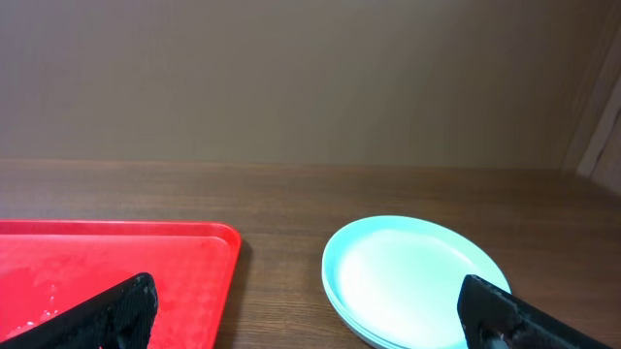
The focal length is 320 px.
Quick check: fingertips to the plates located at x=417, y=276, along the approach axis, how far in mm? 196
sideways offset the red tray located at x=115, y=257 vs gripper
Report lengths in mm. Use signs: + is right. -229
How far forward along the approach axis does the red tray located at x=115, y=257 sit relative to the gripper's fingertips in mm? 223
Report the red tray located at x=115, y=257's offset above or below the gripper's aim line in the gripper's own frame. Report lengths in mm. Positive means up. -174
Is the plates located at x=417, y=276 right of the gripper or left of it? right
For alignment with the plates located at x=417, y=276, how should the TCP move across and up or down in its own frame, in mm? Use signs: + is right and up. [120, -176]
